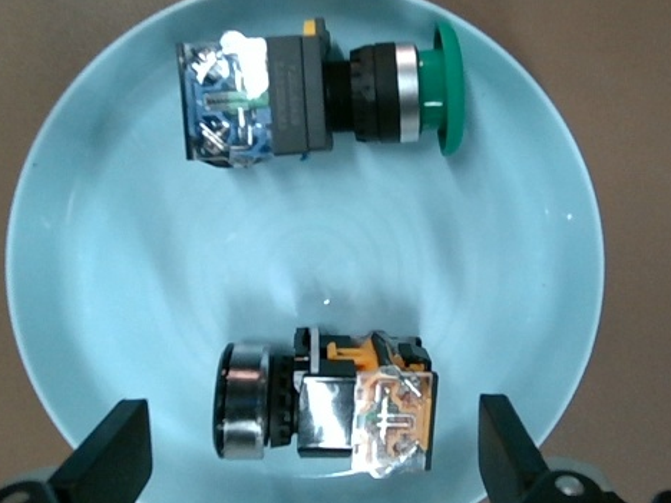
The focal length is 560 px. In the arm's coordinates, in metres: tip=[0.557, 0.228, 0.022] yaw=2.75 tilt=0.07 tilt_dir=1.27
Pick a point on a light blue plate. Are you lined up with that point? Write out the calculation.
Light blue plate: pixel (152, 257)
Spot straight below the gripper: (318, 405)
Offset right in the picture ~ -0.056 m
Offset up in the picture ~ 0.039 m
Picture right, in the arm's axes = (cos(yaw), sin(yaw)) = (cos(2.75), sin(2.75)) = (-0.924, 0.382)
Picture up, in the arm's axes = (-sin(yaw), cos(yaw)) = (-0.382, -0.924)
Move = offset right * picture right + offset up * picture up = -0.056 * (-0.924, 0.382) + 0.039 * (-0.382, -0.924) = (0.037, -0.057) m
Target = tip + move = (0.557, 0.228) + (0.037, -0.057) = (0.594, 0.171) m
Length of the move = sqrt(0.037**2 + (-0.057)**2) = 0.068 m
Lined up (within 0.02 m)? 0.068 >= 0.02, so no
